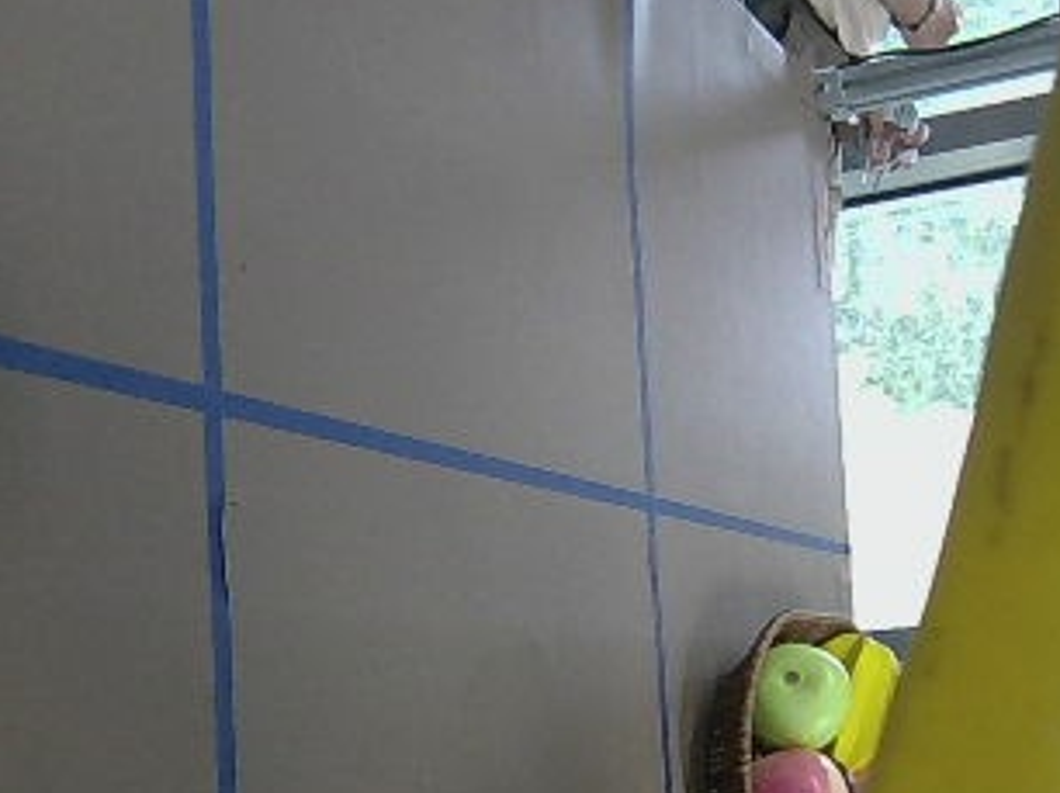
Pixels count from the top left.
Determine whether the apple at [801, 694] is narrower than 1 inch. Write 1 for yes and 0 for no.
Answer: 0
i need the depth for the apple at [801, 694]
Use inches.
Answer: Somewhere near 40.9 inches.
